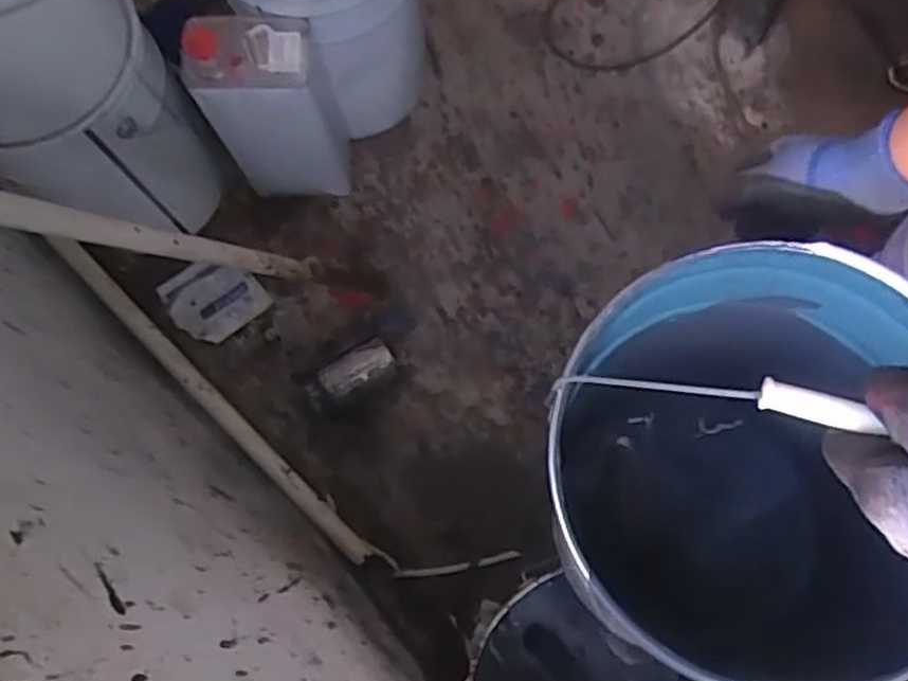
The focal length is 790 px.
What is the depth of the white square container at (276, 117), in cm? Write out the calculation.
Opposite edges: (228, 15), (301, 196)
Actual span ~ 28.9 cm
Span in pixels = sqrt((301 - 228)**2 + (196 - 15)**2) = 195 px
Distance from the camera = focal length * actual span / span in pixels = 790 * 28.9 / 195 = 117.1 cm
